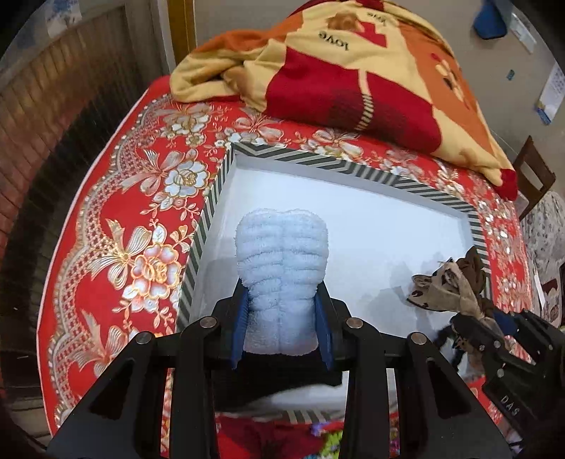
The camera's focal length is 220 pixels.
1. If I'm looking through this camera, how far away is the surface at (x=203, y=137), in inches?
9.6 inches
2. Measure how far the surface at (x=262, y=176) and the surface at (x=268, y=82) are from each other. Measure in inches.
5.6 inches
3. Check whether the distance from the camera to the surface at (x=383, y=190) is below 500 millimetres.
Yes
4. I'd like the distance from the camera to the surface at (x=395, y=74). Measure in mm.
252 millimetres
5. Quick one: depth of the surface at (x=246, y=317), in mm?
100 millimetres
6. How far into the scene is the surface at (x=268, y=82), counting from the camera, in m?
0.241 metres
